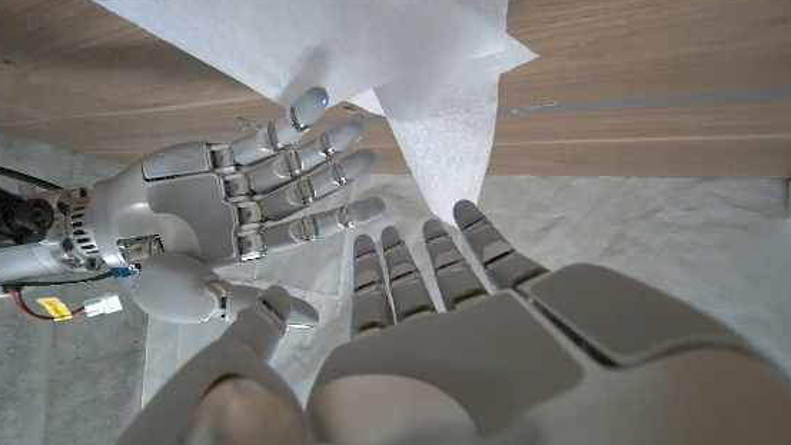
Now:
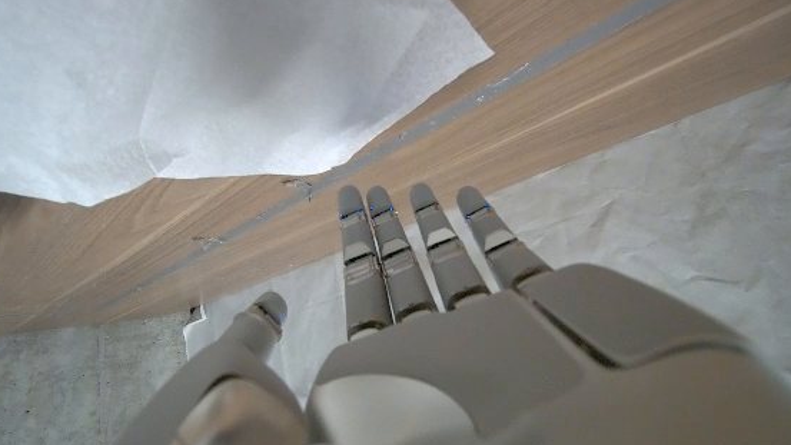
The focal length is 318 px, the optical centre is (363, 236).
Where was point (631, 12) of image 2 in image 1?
[629, 101]
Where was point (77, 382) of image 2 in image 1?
hidden
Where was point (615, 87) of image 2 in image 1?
[600, 140]
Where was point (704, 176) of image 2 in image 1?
[625, 222]
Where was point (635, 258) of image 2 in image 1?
[559, 261]
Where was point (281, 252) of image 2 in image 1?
hidden
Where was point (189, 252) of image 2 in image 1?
[221, 126]
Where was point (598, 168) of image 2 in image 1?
[563, 188]
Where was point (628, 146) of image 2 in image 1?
[589, 181]
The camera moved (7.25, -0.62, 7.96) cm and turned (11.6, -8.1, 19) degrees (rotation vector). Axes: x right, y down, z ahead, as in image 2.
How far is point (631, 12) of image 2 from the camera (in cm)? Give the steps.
In image 1: (629, 101)
Lens distortion: small, but non-square pixels can throw off triangulation
Depth by eye ≈ 19.5 cm
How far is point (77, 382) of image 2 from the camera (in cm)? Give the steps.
In image 1: hidden, so can't triangulate
Depth by eye ≈ 72.3 cm
